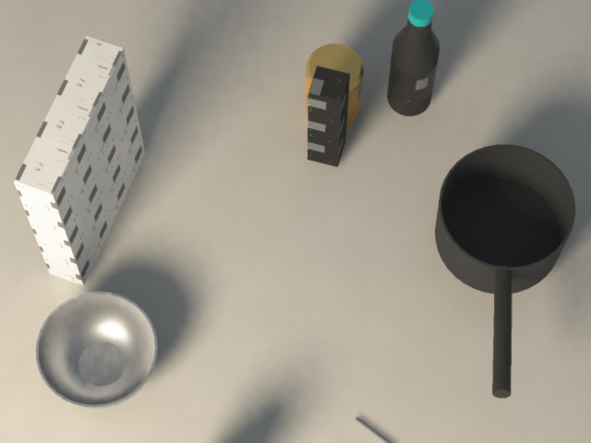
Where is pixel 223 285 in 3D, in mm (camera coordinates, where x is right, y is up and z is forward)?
(-93, -82, 2078)

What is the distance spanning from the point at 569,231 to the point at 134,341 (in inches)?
21.99

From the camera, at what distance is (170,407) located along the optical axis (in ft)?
6.612

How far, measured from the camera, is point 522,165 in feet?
6.847

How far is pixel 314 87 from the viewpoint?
197.3 cm

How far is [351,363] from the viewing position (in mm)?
2038

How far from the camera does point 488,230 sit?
6.900ft

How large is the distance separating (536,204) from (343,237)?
25.6 cm

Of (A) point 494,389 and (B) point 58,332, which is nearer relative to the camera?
(A) point 494,389

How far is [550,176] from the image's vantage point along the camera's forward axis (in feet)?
6.771

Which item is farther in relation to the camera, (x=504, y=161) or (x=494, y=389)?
(x=504, y=161)

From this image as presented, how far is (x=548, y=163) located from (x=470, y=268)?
0.549 feet

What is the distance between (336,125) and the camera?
6.653 feet

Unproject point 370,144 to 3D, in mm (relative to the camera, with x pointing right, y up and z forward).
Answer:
(100, 102, 2156)

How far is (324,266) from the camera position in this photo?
2088 mm

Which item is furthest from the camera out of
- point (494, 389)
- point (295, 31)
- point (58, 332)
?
point (295, 31)

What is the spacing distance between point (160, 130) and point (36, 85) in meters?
0.182
